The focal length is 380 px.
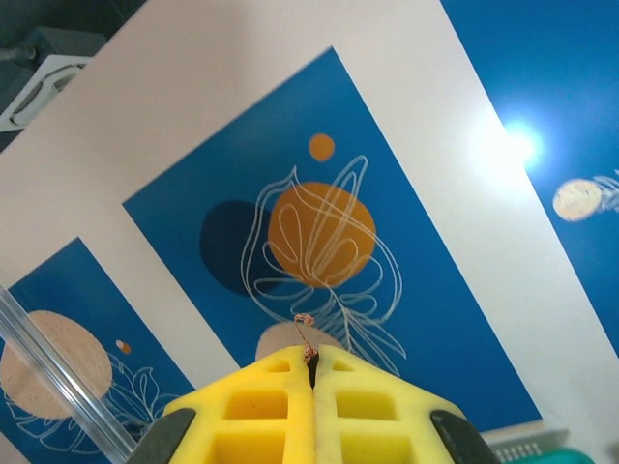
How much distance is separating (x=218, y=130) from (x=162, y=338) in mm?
411

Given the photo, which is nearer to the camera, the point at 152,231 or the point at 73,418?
the point at 152,231

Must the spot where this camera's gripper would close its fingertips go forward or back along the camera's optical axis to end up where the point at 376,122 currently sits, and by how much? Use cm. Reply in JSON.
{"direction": "forward", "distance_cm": 38.2}

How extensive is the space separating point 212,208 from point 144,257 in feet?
0.56

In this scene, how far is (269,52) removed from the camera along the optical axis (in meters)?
0.48

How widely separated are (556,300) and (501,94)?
278 millimetres

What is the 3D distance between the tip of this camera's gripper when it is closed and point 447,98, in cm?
43.2

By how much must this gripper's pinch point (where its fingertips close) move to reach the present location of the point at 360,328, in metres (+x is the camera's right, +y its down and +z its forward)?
(0.081, 0.116, 0.497)

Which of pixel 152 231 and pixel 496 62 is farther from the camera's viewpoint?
pixel 152 231

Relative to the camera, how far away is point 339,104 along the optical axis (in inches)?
18.91

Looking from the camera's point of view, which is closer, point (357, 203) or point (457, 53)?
point (457, 53)

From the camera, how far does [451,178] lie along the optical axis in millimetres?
477

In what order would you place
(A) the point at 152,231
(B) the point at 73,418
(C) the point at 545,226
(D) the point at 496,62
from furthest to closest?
(B) the point at 73,418, (A) the point at 152,231, (C) the point at 545,226, (D) the point at 496,62

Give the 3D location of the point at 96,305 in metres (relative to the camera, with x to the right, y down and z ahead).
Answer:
(-0.404, 0.141, 0.722)

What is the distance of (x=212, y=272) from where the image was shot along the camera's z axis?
62.4cm

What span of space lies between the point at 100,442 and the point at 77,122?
669mm

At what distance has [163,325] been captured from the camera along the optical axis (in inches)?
27.35

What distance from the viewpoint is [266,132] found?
0.52 meters

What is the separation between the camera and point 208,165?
21.94 inches

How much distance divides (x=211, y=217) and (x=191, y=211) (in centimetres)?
3.4

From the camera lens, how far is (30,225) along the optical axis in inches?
27.23

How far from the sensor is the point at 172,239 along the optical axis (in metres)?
0.62

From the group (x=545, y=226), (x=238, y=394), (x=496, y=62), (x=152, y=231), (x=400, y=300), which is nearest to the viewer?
(x=238, y=394)

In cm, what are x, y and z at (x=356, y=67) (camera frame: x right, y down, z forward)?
(5.9, -20.0, 46.0)

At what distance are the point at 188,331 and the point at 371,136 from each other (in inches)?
18.42

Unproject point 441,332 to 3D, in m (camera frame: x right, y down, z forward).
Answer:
(0.197, 0.147, 0.557)

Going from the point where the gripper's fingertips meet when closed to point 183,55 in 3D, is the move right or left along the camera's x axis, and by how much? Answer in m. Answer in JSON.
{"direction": "left", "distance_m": 0.169}
